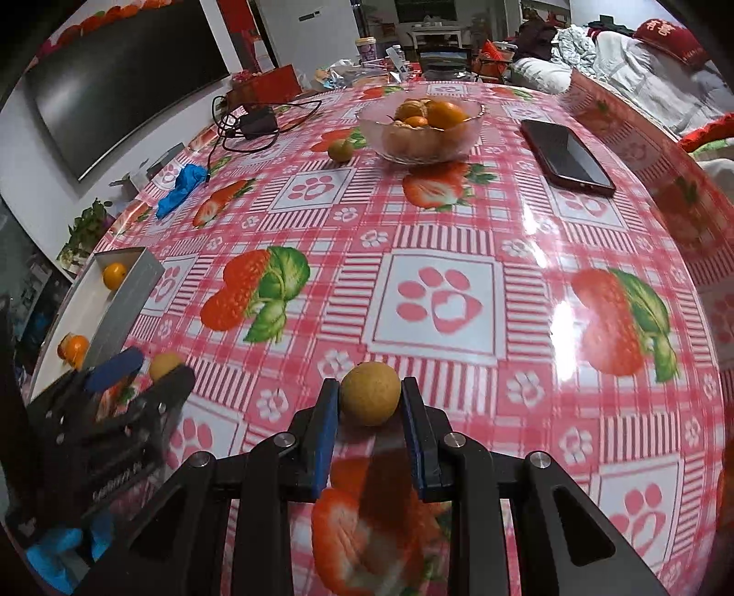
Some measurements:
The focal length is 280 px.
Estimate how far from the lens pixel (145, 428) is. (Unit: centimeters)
approximately 9.6 centimeters

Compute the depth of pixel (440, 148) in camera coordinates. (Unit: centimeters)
approximately 21.0 centimeters

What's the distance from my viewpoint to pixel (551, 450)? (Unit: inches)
approximately 3.9 inches

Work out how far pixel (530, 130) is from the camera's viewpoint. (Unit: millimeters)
approximately 243 millimeters

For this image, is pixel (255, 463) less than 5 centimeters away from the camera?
no

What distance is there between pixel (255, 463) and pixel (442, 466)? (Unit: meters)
approximately 0.050 meters

